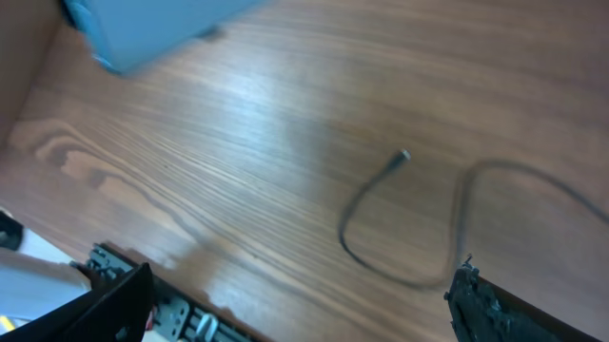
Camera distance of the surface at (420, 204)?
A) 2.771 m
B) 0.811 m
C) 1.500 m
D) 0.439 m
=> D
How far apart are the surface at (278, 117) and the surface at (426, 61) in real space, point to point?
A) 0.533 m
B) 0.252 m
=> B
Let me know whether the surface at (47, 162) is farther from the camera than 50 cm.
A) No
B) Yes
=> B
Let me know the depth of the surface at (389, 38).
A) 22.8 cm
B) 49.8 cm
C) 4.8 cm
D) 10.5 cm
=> B
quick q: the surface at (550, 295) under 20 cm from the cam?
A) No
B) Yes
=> A
